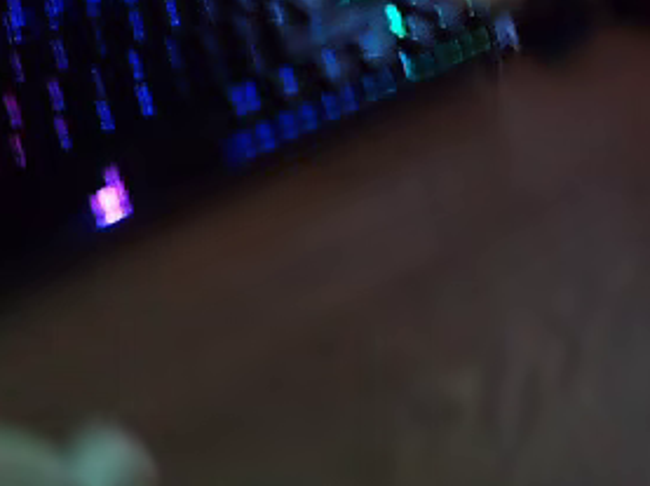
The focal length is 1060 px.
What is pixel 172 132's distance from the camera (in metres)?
0.407

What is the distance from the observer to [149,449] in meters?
0.342

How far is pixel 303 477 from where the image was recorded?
0.346m

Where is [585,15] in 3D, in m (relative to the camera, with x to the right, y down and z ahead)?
(0.126, -0.112, 0.554)

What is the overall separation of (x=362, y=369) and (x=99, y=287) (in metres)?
0.101

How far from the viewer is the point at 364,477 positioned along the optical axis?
0.351m

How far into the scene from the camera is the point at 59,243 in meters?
0.370

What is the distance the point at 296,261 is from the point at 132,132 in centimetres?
8.1

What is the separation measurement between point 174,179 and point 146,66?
0.055 meters

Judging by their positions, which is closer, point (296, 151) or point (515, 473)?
point (515, 473)

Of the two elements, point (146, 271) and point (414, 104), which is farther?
point (414, 104)

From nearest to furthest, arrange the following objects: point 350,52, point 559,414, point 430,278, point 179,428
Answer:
1. point 179,428
2. point 559,414
3. point 430,278
4. point 350,52

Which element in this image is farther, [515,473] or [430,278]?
[430,278]

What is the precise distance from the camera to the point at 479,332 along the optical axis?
40.7 cm

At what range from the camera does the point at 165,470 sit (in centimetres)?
33.7

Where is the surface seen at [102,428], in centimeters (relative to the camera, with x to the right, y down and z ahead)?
(-7.4, 6.2, 34.4)

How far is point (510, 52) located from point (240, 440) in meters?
0.270

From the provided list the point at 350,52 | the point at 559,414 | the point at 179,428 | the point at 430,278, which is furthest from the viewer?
the point at 350,52

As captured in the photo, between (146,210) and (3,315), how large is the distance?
6.7 centimetres

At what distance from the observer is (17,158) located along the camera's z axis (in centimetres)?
37.8

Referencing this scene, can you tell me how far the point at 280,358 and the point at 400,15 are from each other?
0.190 meters

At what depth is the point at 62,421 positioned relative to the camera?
0.343 m

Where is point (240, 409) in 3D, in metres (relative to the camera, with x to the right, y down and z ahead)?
(-0.029, 0.057, 0.360)
